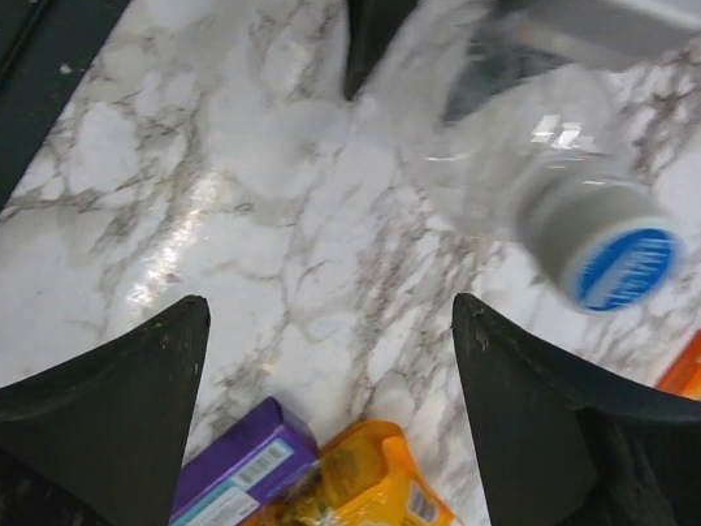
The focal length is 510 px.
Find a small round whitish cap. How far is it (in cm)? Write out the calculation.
Pixel: (604, 242)
Endpoints: (556, 186), (648, 293)
Span in the image = √((648 - 556)² + (293 - 186)²) = 141 px
Physical span ≈ 3.1 cm
Depth = focal length · physical span / span in the image = 510 · 3.1 / 141 = 11.2 cm
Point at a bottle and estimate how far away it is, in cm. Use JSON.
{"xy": [511, 143], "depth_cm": 13.3}
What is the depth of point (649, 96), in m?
0.429
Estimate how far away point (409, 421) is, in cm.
45.9
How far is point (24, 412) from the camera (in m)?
0.070
